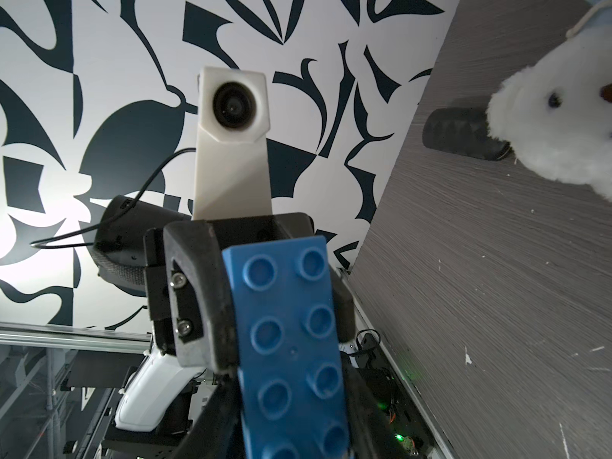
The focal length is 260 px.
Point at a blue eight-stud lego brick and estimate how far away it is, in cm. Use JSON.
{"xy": [291, 381], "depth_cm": 7.3}
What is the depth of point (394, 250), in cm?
51.3
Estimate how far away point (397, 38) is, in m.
0.54
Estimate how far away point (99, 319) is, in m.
0.69
